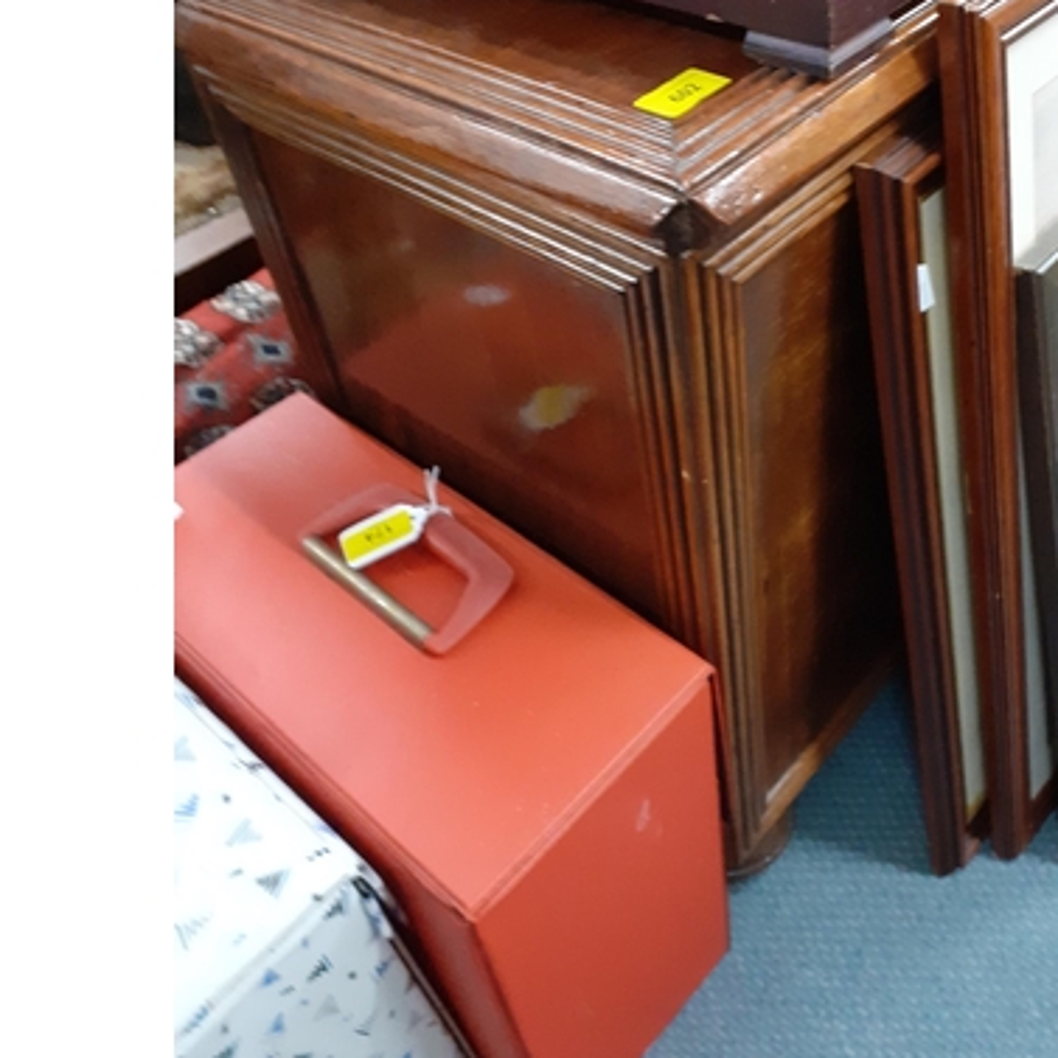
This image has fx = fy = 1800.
how big is the metal handle on red box seen at (433, 537) lengthwise Answer: 9.9 centimetres
Checking: how far is the metal handle on red box seen at (433, 537) from my camera right now? Answer: 91.8 centimetres
Find the real distance, not the image one, between the dark wood picture frame seen at (989, 256) and the metal handle on red box seen at (433, 537). Answer: 31.5 centimetres
Depth of the dark wood picture frame seen at (989, 256) from the viewer? Answer: 81.7 centimetres
